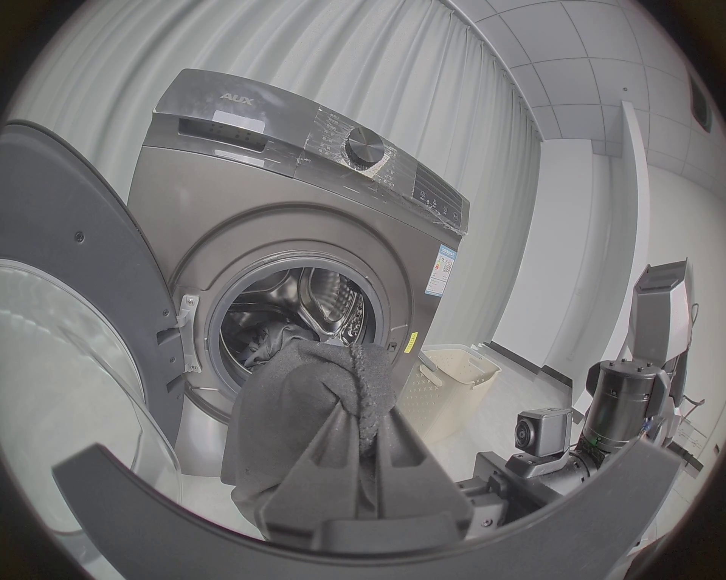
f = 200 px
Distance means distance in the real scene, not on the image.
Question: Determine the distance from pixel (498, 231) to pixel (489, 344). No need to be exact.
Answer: About 1.4m, straight-line.

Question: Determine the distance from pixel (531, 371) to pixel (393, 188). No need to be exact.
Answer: About 2.6m, straight-line.

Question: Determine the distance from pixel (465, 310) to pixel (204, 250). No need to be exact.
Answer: About 1.8m, straight-line.

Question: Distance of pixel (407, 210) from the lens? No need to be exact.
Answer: Maybe 0.3m.

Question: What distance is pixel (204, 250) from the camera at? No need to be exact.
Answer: Pixel (204, 250) sits about 0.2m away.

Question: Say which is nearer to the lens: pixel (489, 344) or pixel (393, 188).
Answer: Pixel (393, 188) is nearer.

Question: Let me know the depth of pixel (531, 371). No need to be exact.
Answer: Depth: 1.7m.

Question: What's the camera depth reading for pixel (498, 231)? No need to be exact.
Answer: About 1.5m from the camera.

